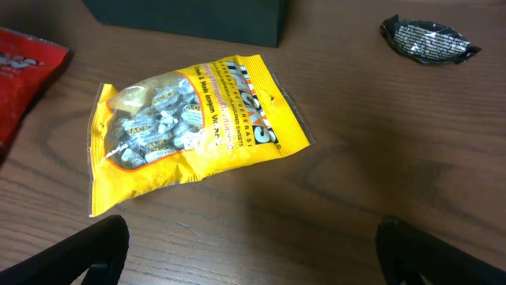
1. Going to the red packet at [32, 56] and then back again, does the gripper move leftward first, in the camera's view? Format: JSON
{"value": "yes"}
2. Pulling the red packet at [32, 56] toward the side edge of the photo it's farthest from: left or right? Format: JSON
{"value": "right"}
